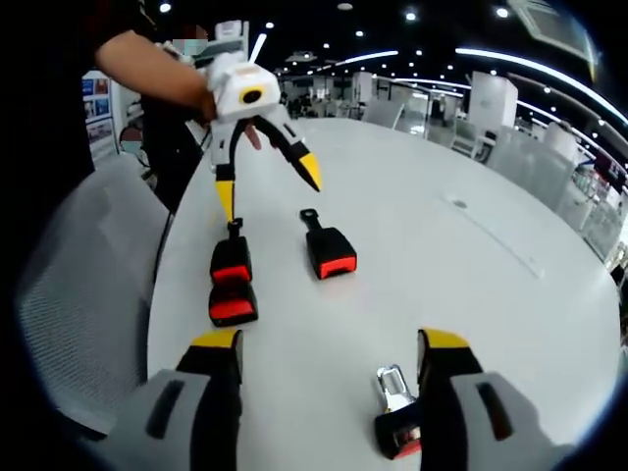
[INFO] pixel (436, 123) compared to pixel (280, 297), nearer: Pixel (280, 297)
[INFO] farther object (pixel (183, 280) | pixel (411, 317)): Pixel (183, 280)
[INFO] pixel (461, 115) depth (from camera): 360.1 cm
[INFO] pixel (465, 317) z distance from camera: 19.1 cm
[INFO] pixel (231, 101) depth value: 17.2 cm
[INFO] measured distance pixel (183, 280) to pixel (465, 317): 36.9 cm
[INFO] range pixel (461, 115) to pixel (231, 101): 581.1 cm
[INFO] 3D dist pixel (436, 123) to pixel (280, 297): 620.6 cm
